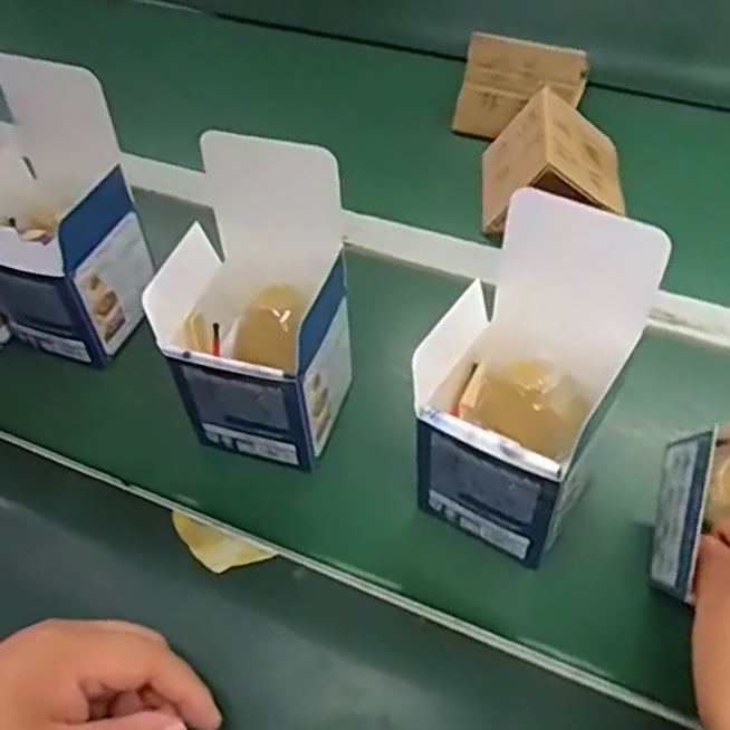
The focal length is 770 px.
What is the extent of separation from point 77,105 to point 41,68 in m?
0.065

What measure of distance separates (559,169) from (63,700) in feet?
1.598

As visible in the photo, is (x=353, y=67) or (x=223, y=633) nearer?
(x=223, y=633)

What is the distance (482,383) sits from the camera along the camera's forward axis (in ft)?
1.431

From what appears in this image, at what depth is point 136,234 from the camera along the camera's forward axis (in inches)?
20.91

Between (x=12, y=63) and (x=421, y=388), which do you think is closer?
(x=421, y=388)

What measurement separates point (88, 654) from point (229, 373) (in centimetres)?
15.7

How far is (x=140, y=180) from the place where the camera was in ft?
2.144

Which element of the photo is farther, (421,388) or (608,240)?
(421,388)

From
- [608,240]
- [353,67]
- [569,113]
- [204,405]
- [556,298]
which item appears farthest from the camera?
[353,67]

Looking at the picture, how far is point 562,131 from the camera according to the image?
2.016 feet

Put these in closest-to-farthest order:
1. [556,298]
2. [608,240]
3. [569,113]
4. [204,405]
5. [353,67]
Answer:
[608,240]
[556,298]
[204,405]
[569,113]
[353,67]

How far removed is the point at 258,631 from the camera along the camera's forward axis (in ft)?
1.407

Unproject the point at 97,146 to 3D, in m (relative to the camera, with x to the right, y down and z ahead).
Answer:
(-0.217, -0.177, 0.629)

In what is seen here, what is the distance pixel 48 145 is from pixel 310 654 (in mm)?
456

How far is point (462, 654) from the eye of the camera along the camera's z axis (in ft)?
1.362

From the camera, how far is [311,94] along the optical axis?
2.919 ft

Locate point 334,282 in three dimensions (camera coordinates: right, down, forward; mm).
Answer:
(-17, -46, 429)

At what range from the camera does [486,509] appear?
0.426 m

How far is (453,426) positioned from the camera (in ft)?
1.298

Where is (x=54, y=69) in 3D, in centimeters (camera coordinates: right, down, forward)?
(-18.7, -17.8, 46.5)

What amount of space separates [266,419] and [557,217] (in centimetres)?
20.4
